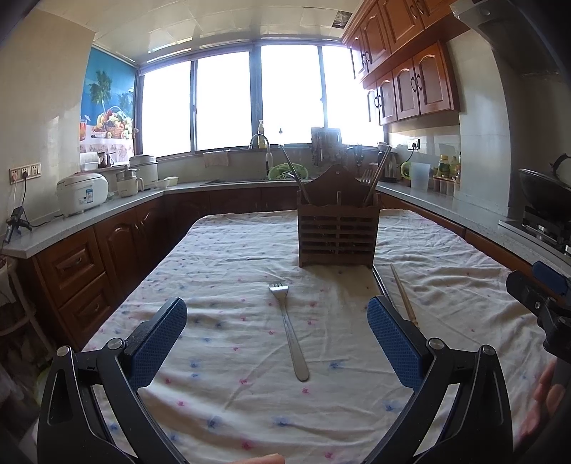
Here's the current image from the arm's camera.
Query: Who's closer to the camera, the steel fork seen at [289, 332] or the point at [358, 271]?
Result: Going with the steel fork seen at [289, 332].
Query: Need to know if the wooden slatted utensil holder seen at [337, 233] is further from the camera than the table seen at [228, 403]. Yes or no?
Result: yes
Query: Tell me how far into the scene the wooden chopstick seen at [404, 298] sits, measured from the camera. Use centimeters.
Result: Roughly 28.0 cm from the viewpoint.
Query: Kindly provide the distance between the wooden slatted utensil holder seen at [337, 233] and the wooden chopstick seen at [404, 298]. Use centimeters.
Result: They're about 16.0 cm apart.
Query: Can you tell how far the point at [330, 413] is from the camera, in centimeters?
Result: The camera is 13.8 cm from the point at [330, 413].
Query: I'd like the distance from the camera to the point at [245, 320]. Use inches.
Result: It's roughly 10.5 in from the lens.
